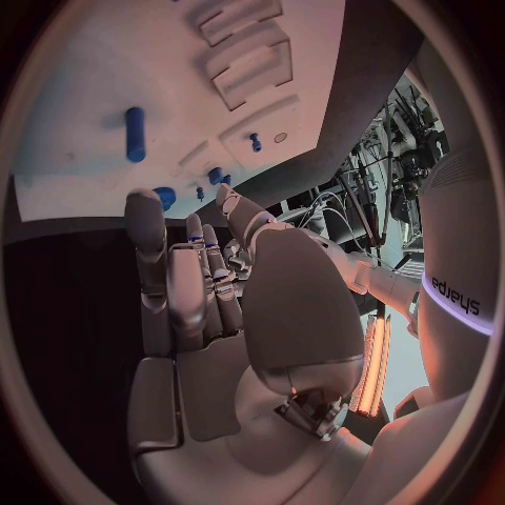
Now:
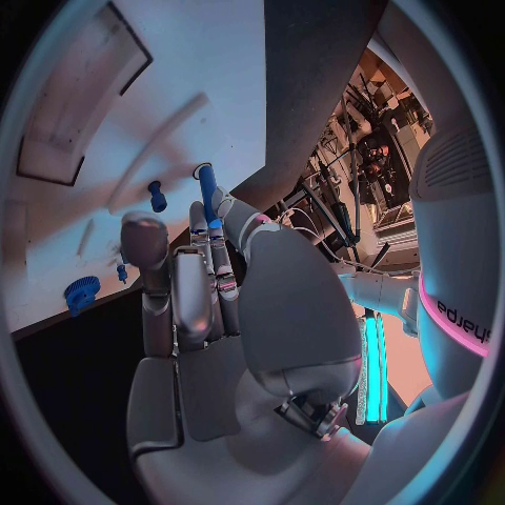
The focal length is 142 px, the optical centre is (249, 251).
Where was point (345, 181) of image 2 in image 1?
[382, 189]
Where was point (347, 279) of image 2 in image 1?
[366, 268]
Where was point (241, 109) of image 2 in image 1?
[311, 107]
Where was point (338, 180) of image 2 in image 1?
[375, 185]
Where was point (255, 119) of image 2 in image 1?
[317, 114]
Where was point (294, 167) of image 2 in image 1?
[335, 158]
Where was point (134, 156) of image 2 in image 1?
[250, 112]
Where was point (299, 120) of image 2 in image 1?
[345, 121]
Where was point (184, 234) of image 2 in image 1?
[243, 185]
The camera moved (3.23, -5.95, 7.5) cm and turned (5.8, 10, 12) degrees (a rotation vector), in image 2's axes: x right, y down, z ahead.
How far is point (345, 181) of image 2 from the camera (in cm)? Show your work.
Same point in image 1: (382, 189)
Lens distortion: too large to triangulate
Depth by eye ≈ 202.7 cm
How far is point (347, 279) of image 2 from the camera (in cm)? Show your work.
Same point in image 1: (366, 268)
Lens distortion: too large to triangulate
Depth by eye ≈ 39.8 cm
